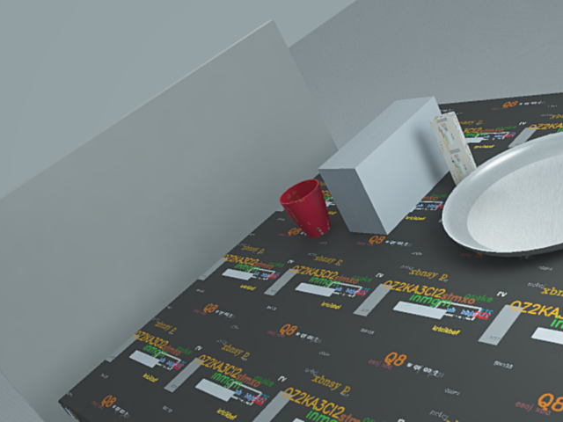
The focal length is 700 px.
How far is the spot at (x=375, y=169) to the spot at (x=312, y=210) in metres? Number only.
0.134
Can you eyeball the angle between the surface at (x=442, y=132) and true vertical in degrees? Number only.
0
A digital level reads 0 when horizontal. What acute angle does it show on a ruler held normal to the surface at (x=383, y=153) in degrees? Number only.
0
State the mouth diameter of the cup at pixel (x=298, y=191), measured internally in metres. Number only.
0.063
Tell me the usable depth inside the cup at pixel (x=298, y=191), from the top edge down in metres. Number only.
0.067
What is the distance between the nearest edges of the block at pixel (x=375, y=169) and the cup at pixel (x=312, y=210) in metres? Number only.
0.035
